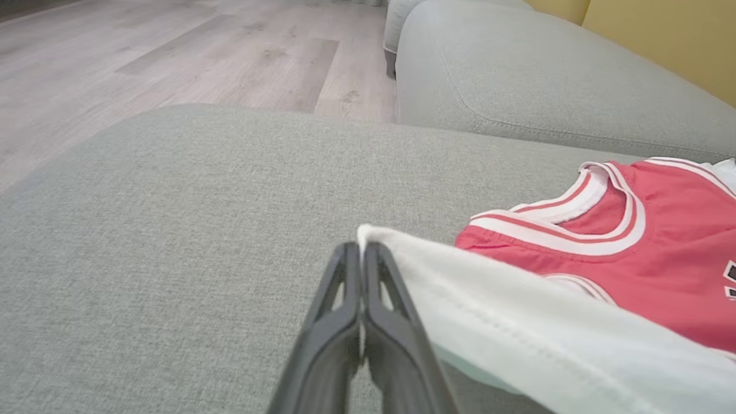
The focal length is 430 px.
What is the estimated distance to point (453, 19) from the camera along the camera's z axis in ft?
3.554

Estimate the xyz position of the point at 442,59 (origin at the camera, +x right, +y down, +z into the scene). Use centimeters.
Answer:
(14.3, -28.4, 83.1)

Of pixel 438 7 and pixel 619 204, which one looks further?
pixel 438 7

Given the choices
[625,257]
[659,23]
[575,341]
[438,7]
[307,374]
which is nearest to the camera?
[307,374]

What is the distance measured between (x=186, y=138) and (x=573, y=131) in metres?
0.483

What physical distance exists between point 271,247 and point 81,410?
11.0cm

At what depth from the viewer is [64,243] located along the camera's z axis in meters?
0.221

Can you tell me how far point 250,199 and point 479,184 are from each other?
0.160 m

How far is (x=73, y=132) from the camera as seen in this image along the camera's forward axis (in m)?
1.104

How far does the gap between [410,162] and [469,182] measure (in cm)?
4.9

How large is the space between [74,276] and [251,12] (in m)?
2.812

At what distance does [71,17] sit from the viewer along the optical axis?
2078mm

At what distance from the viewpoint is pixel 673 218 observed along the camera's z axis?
0.283 metres

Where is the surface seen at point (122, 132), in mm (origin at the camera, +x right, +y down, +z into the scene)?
(-208, -64, 357)

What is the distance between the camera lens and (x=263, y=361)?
0.170 metres

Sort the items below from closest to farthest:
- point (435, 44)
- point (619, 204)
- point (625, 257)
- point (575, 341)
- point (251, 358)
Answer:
point (575, 341), point (251, 358), point (625, 257), point (619, 204), point (435, 44)

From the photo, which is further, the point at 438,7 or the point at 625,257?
the point at 438,7

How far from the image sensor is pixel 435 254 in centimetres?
11.4

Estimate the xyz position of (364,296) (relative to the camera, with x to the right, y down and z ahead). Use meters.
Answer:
(-0.001, 0.018, 0.086)

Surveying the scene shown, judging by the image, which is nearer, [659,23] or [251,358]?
[251,358]

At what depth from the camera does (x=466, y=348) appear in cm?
10.7

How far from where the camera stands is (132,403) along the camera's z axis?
0.151 metres

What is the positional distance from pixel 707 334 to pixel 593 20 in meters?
1.541
